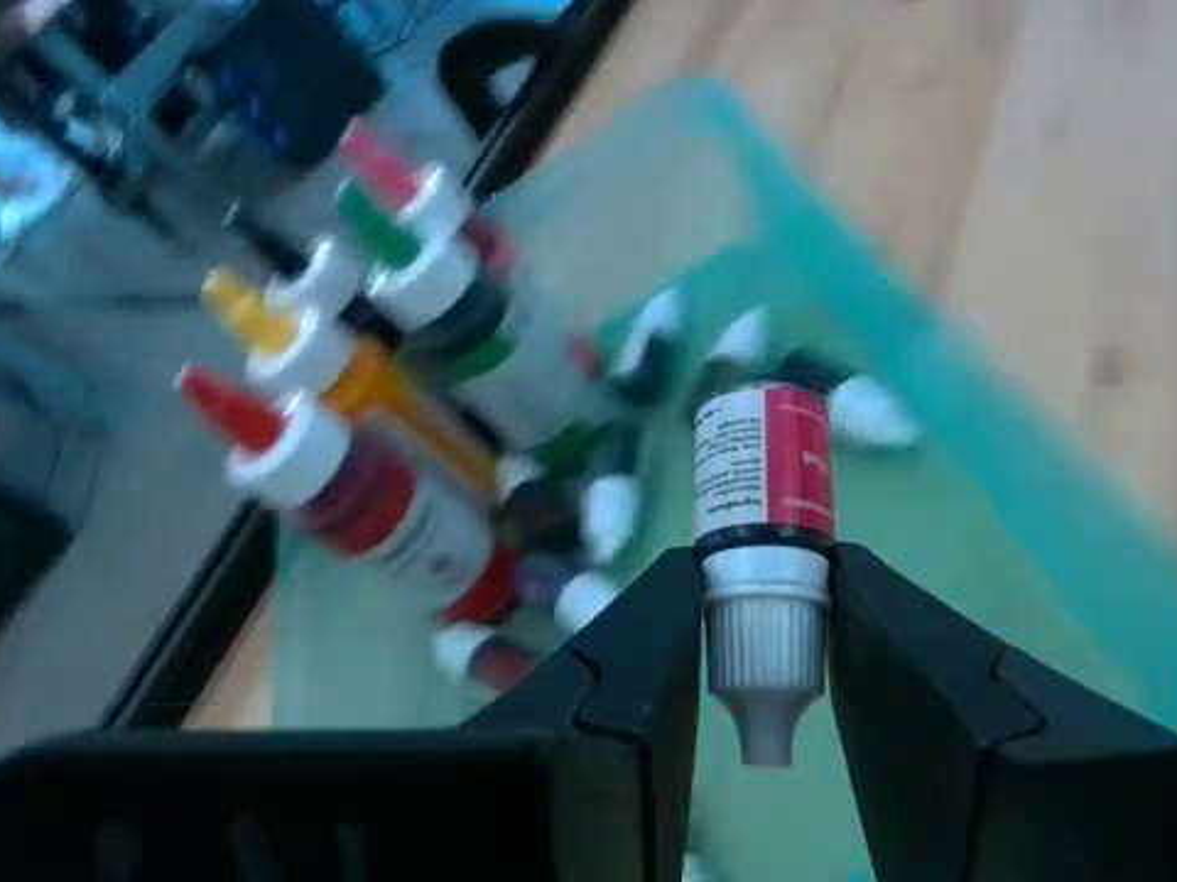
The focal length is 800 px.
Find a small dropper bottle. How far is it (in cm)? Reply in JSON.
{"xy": [329, 363], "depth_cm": 23.2}
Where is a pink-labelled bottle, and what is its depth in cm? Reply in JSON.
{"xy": [324, 469], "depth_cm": 20.5}
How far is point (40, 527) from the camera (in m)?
2.051
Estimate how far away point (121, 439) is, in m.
2.319
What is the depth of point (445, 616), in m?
0.248
